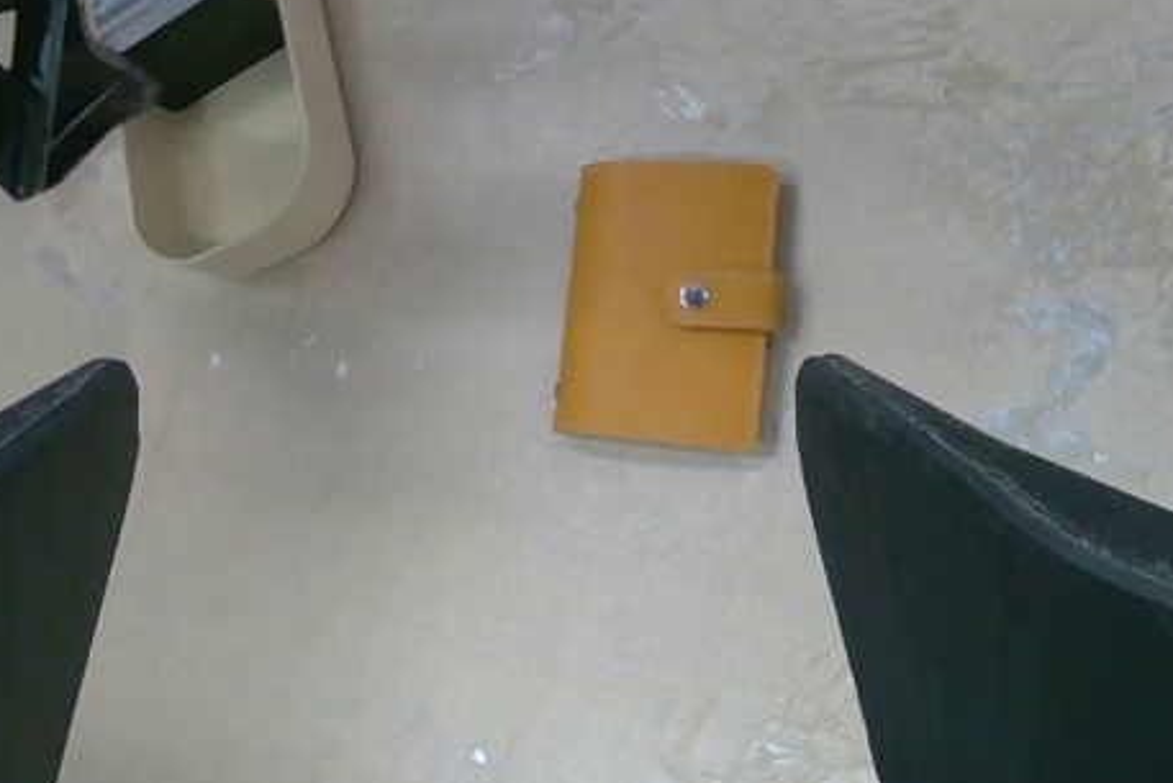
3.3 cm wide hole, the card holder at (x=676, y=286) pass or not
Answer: Nope
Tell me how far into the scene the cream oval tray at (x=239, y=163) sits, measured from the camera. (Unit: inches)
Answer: 21.2 in
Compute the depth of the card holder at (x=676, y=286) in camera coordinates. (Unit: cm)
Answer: 40.1 cm
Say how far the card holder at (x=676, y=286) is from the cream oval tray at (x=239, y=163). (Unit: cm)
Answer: 23.8 cm
